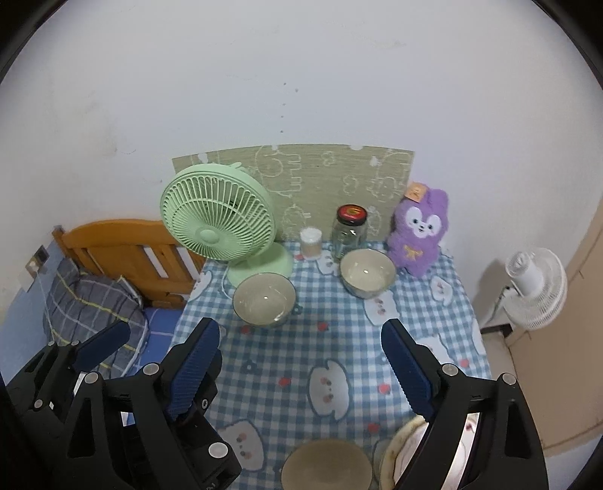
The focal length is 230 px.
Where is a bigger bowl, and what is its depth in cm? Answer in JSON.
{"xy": [264, 298], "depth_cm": 49.1}
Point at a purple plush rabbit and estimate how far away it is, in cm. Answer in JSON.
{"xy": [421, 223], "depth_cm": 48.3}
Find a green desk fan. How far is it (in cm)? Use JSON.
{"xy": [216, 210], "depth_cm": 32.6}
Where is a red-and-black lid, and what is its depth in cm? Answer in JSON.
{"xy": [352, 215], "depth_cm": 50.5}
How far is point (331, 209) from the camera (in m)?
0.581
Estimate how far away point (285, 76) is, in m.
0.358
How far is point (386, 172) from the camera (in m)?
0.496
